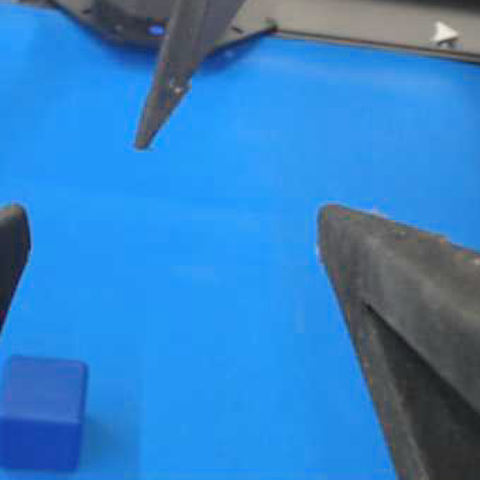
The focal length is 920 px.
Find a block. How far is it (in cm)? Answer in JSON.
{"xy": [41, 412], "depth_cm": 41.4}
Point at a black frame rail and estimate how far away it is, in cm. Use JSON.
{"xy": [376, 28], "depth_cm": 82.3}
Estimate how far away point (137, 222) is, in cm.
58.7
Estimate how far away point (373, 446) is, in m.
0.477
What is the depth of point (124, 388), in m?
0.481
